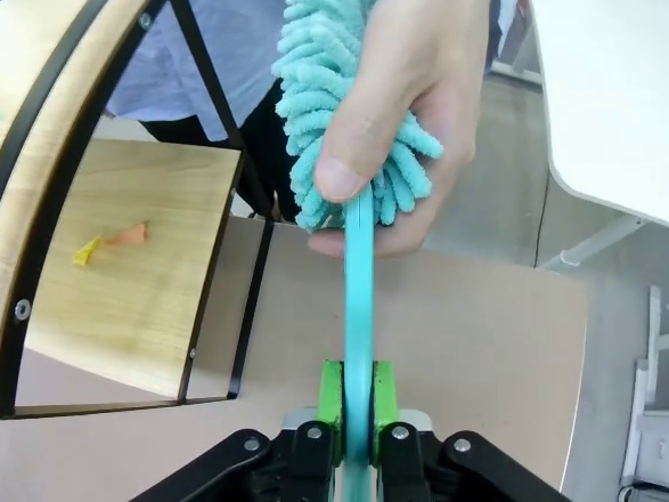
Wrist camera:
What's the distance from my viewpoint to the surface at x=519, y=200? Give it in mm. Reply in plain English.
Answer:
The camera is separated from the surface at x=519, y=200 by 1382 mm.
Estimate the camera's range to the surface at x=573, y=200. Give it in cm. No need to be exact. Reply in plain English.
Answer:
Measured from the camera, the surface at x=573, y=200 is 139 cm away.
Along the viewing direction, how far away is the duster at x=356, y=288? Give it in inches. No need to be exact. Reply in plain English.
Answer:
The range from the camera to the duster at x=356, y=288 is 6 in.
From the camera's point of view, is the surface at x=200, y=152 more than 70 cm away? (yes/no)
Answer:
no
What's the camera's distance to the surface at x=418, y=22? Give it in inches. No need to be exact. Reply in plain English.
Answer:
From the viewpoint of this photo, the surface at x=418, y=22 is 5 in away.
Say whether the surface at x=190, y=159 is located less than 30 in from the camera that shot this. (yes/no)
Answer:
yes
